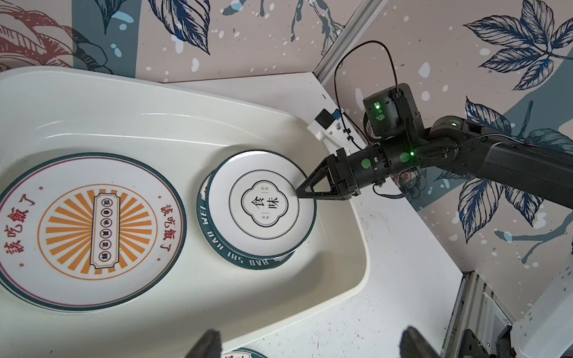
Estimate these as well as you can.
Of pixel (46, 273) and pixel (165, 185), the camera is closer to pixel (46, 273).
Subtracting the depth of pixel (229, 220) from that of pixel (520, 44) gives 11.7 centimetres.
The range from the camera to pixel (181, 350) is 33.3 centimetres.
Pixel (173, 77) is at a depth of 56.9 centimetres.
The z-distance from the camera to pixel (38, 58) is 40.1 centimetres.
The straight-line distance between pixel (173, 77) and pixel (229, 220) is 30.0 centimetres.
